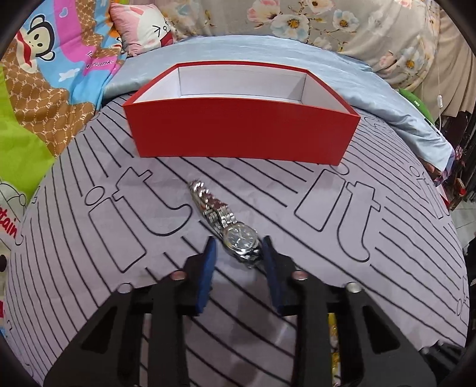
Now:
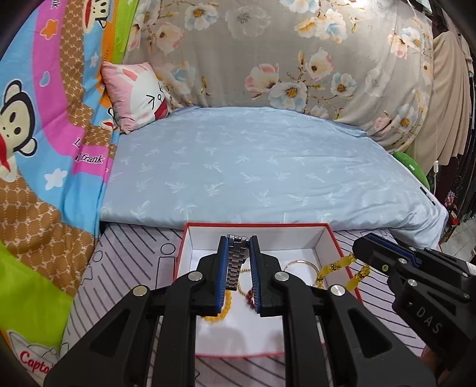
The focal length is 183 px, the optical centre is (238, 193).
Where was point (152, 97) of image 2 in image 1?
[158, 27]
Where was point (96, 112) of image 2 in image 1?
[106, 39]
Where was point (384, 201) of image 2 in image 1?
[379, 98]
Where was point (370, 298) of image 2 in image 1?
[366, 147]
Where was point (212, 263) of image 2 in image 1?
on the gripper
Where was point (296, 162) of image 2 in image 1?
[288, 60]
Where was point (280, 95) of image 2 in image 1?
[282, 25]
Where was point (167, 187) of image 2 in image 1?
[166, 65]
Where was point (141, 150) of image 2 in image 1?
[146, 58]
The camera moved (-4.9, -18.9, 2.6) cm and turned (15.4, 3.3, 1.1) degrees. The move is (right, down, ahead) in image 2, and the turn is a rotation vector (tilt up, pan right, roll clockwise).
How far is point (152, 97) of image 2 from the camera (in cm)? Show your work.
Same point in image 1: (158, 27)
Lens distortion: too large to triangulate
Estimated depth: about 69.3 cm
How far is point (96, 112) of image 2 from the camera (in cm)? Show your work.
Same point in image 1: (106, 39)
Lens distortion: too large to triangulate
Estimated depth: about 46.1 cm
